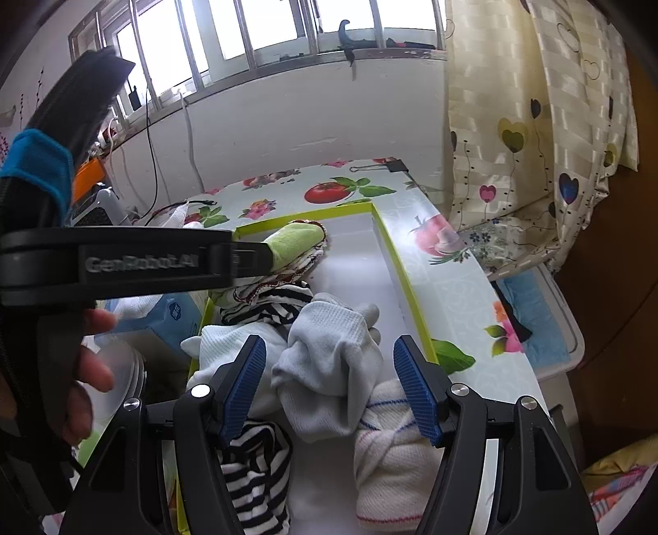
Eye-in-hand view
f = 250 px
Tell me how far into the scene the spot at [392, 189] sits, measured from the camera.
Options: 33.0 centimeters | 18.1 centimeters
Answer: 33.0 centimeters
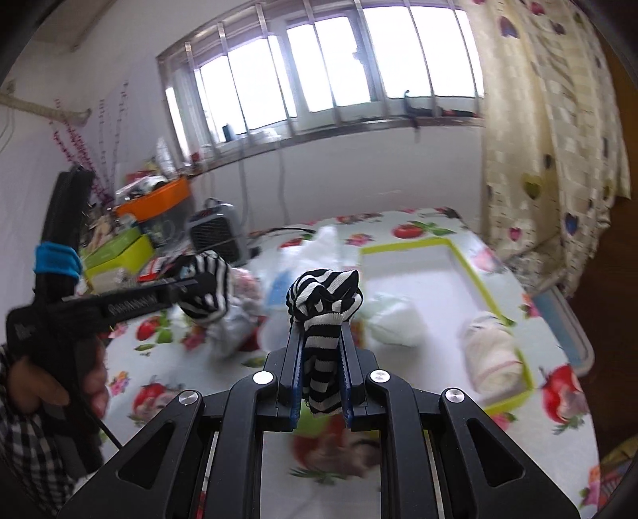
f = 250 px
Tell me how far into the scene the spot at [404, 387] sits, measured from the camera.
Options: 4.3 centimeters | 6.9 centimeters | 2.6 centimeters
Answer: 6.9 centimeters
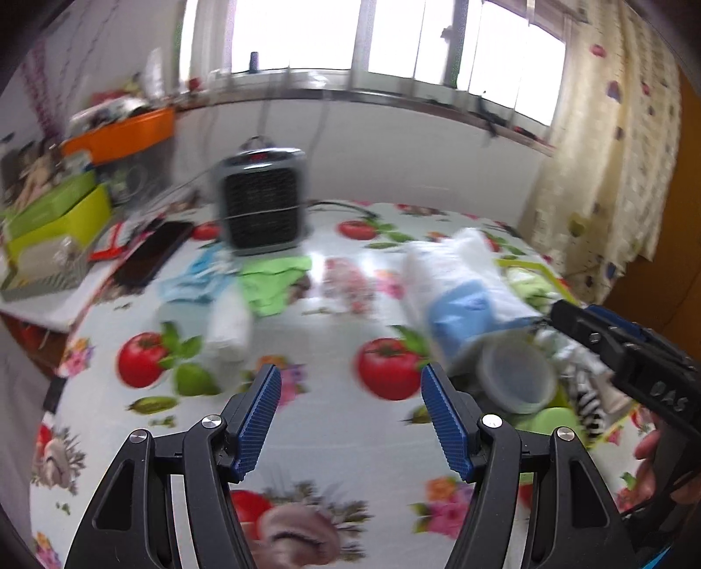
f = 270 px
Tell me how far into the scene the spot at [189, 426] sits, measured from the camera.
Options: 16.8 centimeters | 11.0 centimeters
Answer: 16.8 centimeters
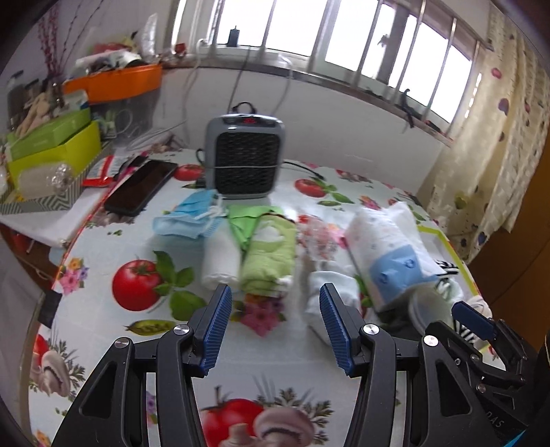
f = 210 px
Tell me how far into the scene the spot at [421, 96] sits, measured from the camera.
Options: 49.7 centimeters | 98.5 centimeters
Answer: 49.7 centimeters
